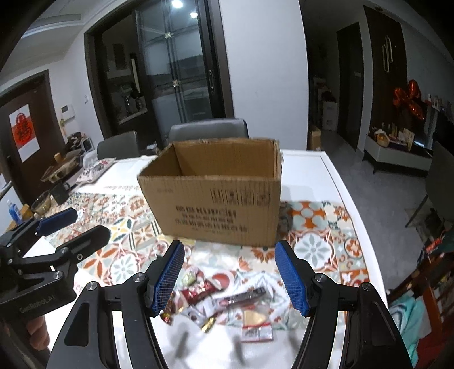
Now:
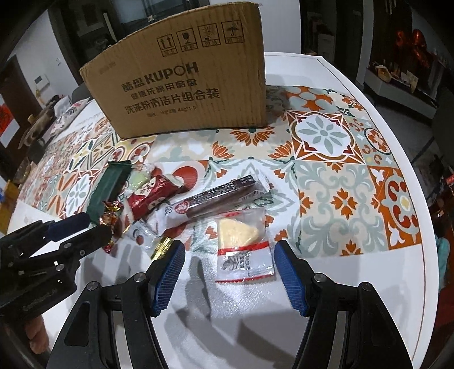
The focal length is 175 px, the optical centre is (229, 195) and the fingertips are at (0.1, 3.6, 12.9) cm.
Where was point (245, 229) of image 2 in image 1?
[258, 315]
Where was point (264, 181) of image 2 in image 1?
[270, 289]
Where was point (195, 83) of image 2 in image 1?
[232, 222]
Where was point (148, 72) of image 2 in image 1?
[199, 207]
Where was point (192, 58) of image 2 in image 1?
[233, 208]
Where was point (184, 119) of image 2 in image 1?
[219, 237]
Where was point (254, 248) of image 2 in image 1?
[262, 325]
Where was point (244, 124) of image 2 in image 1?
[260, 245]
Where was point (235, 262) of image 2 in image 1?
[252, 332]
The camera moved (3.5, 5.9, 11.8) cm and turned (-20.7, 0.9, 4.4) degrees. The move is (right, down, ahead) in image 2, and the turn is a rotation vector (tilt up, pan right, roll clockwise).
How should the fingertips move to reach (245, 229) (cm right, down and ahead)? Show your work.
In image 1: (258, 315)
Lens distortion: too large to triangulate
Estimated depth ~ 13.1 cm
Right of the camera = (x - centre x) * depth / focal length = (245 - 229) * 13.1 / 175 = 1.2 cm
Down from the camera = (y - centre y) * depth / focal length = (229 - 195) * 13.1 / 175 = 2.5 cm
From the fingertips = (right, down, depth) - fingertips = (1.2, 2.5, 13.1) - (0.1, 3.6, 12.9) = (1.1, -1.1, 0.2) cm
Would the fingertips close on that exact spot? maybe
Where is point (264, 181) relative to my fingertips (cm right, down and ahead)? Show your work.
In image 1: (270, 289)
Lens distortion: too large to triangulate
Estimated depth ~ 14.9 cm
Right of the camera = (x - centre x) * depth / focal length = (264 - 229) * 14.9 / 175 = 3.0 cm
Down from the camera = (y - centre y) * depth / focal length = (181 - 195) * 14.9 / 175 = -1.2 cm
From the fingertips = (right, down, depth) - fingertips = (3.0, -1.2, 14.9) - (0.1, 3.6, 12.9) = (2.9, -4.8, 2.0) cm
Would the fingertips close on that exact spot? no
